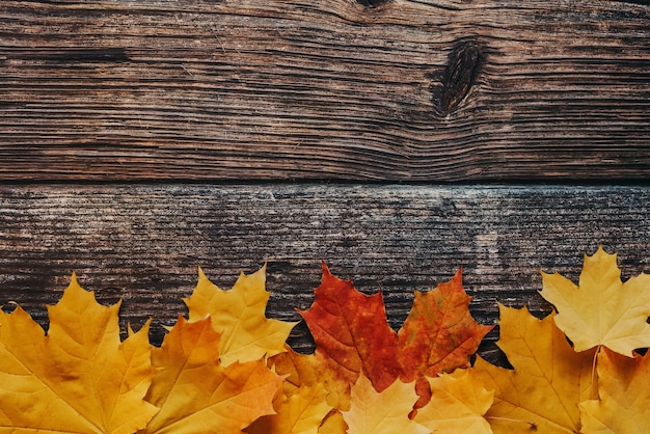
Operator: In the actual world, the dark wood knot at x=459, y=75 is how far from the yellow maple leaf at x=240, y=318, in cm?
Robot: 20.0 cm
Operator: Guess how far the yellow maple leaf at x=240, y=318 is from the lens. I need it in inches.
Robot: 18.5 in
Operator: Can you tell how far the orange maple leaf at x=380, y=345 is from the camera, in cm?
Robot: 47.0 cm
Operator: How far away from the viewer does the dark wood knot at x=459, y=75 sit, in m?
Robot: 0.509 m
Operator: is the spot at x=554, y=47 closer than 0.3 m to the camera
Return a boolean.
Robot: False
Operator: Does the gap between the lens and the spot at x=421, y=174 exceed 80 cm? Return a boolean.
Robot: False
